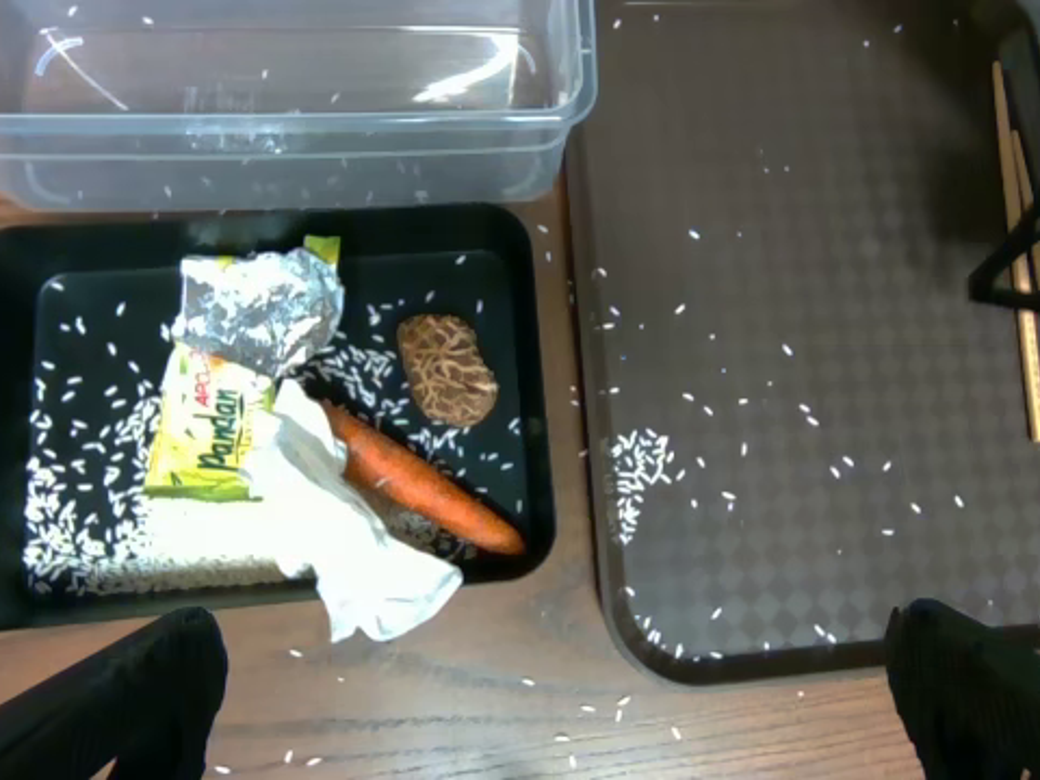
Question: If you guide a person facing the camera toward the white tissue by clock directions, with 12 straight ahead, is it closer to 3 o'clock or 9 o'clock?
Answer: 3 o'clock.

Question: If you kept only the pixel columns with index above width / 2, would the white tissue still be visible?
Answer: No.

